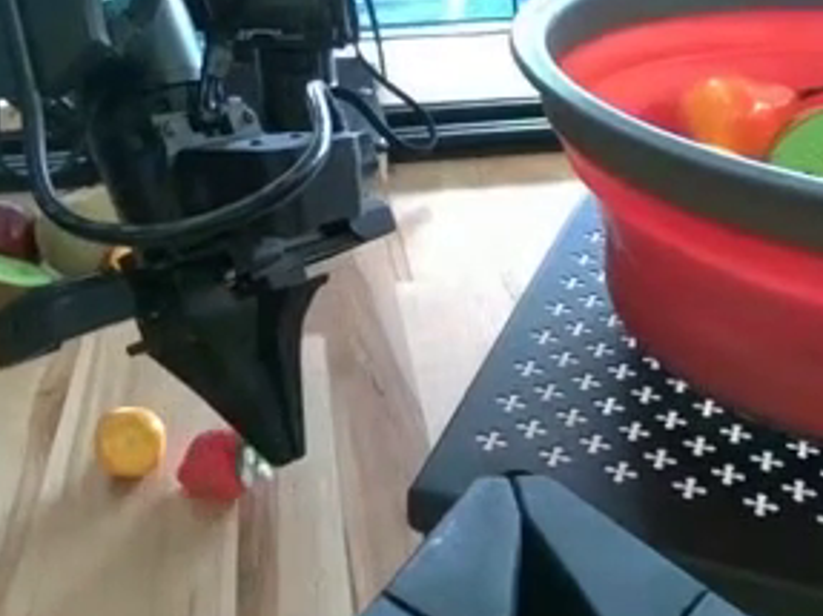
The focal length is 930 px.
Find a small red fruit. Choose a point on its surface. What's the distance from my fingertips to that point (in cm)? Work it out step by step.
Where the fingertips would meet: at (527, 507), depth ≈ 10.9 cm
Small red fruit: at (205, 468), depth ≈ 40.7 cm
Ahead = object depth - fingertip depth = 40.7 - 10.9 = 29.8 cm
Right of the fingertips ≈ -11.2 cm
Down from the fingertips ≈ 3.4 cm
Distance = sqrt(ahead^2 + right^2 + down^2) = sqrt(29.8^2 + (-11.2)^2 + 3.4^2) = 32.0 cm
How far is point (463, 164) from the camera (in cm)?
69.7
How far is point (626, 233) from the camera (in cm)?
21.3
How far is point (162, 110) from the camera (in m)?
0.35
